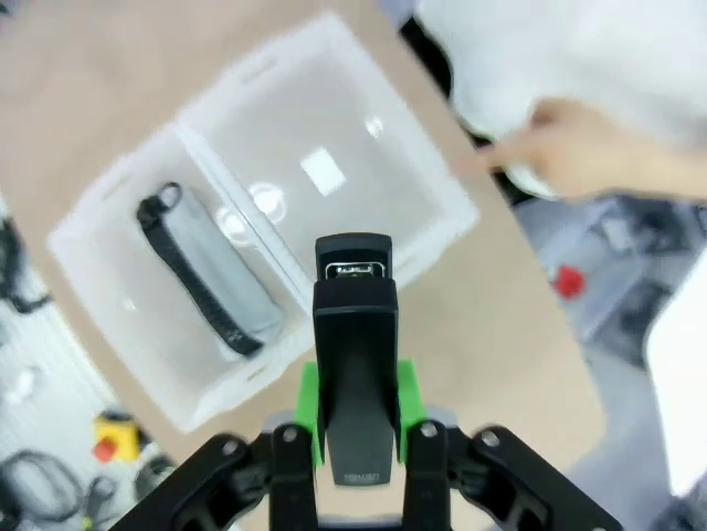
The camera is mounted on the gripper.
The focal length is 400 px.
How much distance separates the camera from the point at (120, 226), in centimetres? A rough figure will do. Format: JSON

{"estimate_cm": 44}

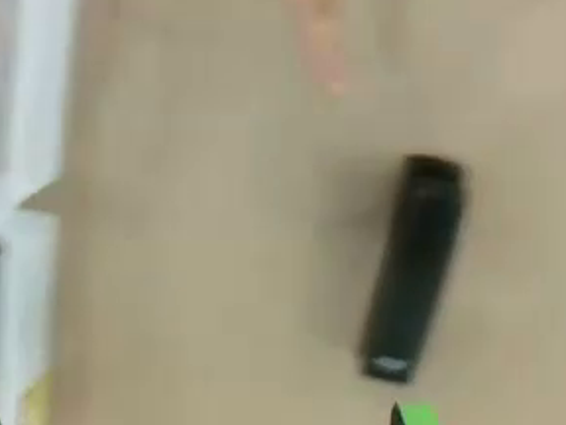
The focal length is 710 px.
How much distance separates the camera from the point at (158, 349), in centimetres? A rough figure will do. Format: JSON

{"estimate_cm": 43}

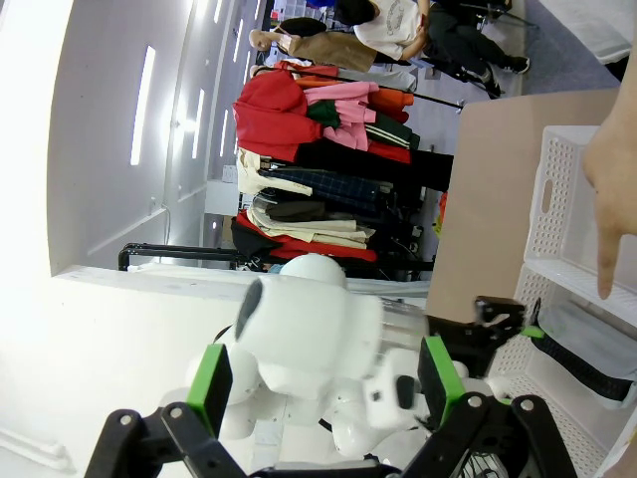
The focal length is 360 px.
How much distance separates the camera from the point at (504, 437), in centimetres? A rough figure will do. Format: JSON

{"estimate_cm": 9}

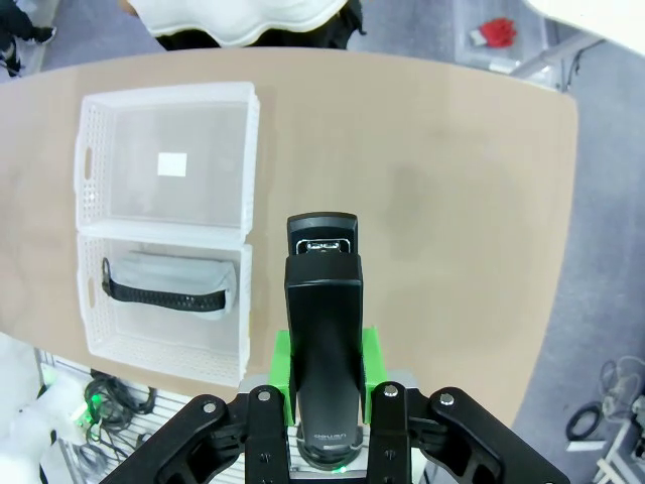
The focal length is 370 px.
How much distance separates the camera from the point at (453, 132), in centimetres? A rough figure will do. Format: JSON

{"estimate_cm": 49}

